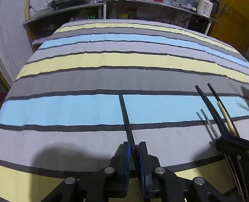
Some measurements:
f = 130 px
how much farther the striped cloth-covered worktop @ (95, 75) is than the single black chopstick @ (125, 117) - 0.041 meters
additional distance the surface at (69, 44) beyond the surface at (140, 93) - 0.083 meters
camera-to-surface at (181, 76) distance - 0.198 meters
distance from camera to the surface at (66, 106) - 0.150 meters
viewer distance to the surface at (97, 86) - 0.173 meters
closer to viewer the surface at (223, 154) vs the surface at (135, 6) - The surface at (223, 154)
